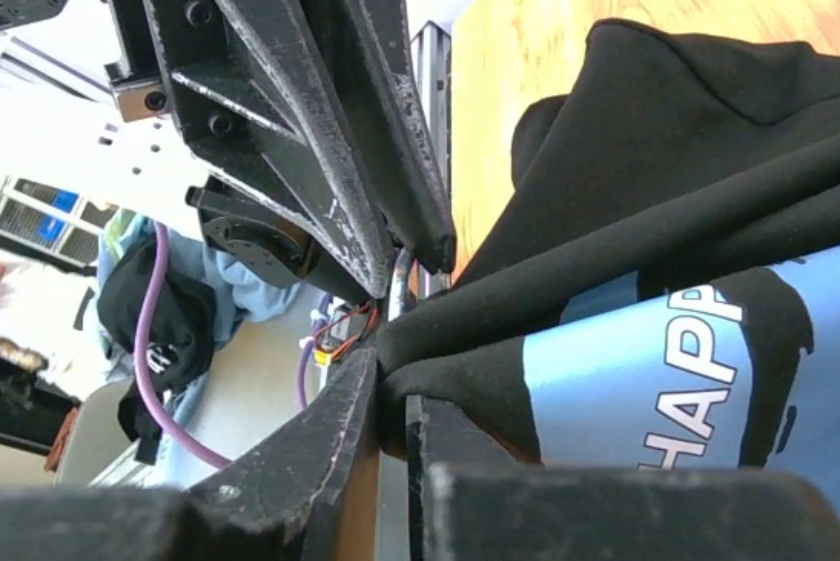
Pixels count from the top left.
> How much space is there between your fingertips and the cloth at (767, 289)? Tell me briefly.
Distance from the fingertips to the cloth at (767, 289): 7.7 cm.
